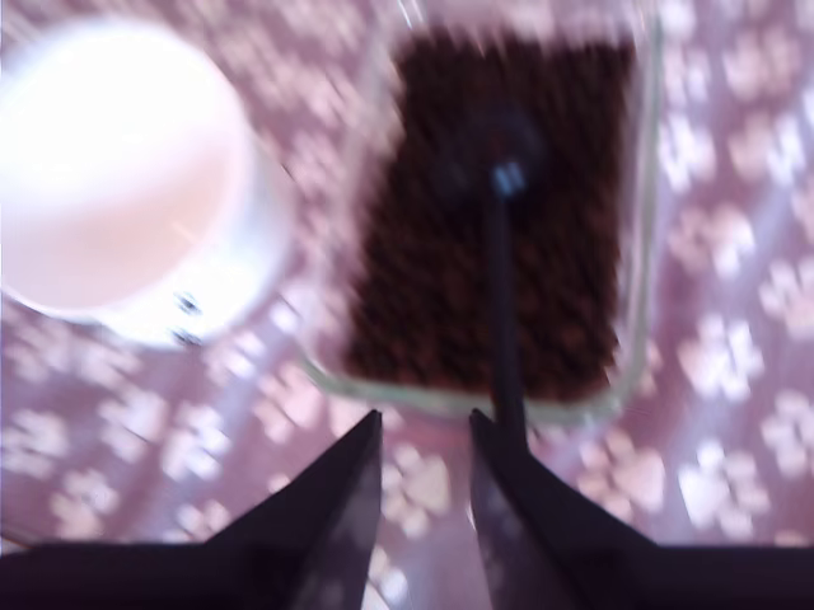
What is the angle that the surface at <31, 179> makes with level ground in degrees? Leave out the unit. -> 55
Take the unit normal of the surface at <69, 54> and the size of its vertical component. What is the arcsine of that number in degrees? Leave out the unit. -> 56
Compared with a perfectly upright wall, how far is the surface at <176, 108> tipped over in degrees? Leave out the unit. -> 30
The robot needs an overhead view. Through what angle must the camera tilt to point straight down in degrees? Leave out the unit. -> 25
